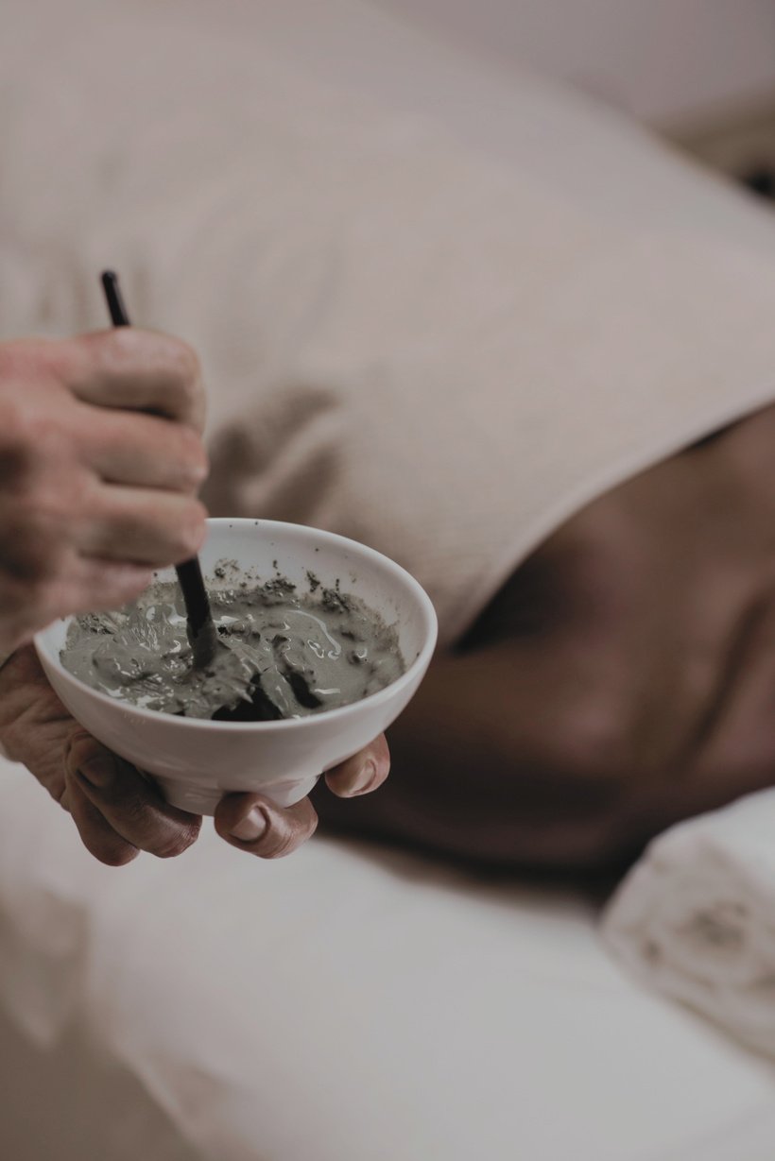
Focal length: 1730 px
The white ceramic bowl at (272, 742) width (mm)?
101 millimeters
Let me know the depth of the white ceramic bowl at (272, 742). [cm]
49 centimeters
